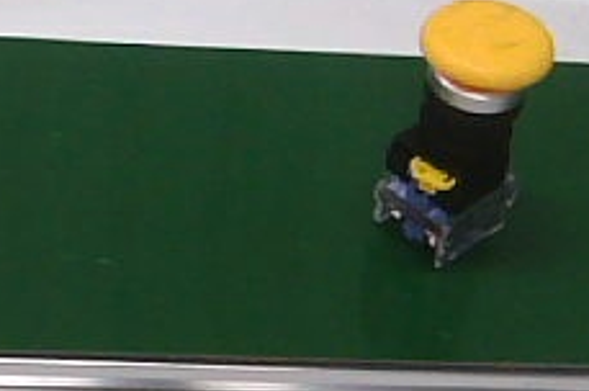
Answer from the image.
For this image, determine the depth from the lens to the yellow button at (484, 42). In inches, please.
13.9in
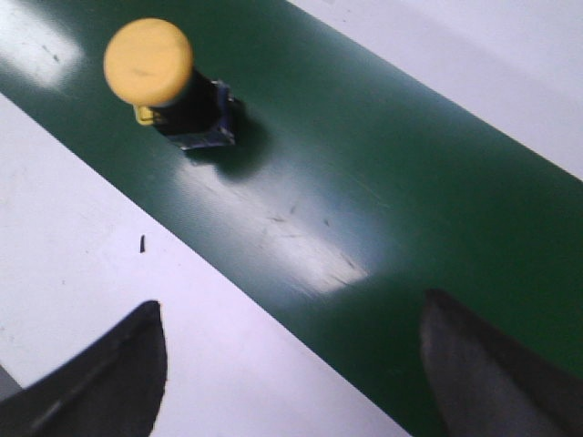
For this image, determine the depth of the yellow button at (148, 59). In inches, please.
6.7in
